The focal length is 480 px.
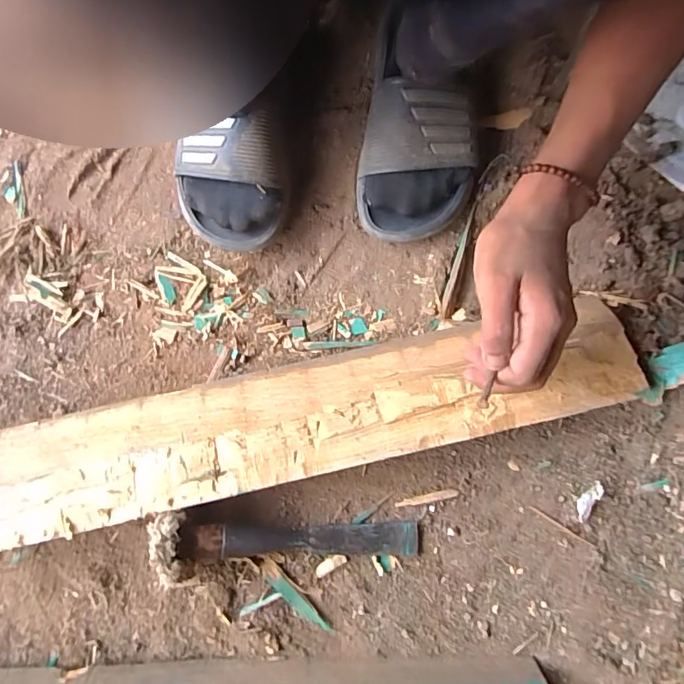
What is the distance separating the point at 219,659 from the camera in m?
0.387

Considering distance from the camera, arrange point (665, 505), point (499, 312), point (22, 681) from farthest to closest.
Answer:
point (665, 505) → point (22, 681) → point (499, 312)

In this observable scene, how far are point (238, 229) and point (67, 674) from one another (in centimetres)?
39.0

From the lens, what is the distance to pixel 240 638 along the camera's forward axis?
1.263 ft

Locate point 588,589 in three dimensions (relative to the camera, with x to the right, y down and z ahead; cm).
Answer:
(19.9, 20.0, 39.8)

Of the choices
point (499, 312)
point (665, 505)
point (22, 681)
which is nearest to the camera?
point (499, 312)

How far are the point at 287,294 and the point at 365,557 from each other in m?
0.245

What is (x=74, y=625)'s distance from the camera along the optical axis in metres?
0.390

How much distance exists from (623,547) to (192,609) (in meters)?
0.361

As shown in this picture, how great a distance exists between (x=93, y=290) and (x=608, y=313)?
467 millimetres

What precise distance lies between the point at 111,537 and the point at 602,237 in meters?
0.526

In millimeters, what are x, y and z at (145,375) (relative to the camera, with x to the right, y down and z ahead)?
(-181, 30, 434)

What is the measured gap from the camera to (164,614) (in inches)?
15.39

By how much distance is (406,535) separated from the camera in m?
0.406

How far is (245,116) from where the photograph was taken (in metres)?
0.412

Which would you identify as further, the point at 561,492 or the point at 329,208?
the point at 329,208

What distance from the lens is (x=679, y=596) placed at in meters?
0.396

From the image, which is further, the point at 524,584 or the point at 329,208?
the point at 329,208

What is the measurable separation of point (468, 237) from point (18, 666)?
1.771 ft

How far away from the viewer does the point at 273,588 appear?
15.60 inches

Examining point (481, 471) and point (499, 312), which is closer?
point (499, 312)

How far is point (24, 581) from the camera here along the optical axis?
39.3 cm

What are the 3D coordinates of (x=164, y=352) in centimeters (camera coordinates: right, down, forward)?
(-16.5, 0.9, 43.8)
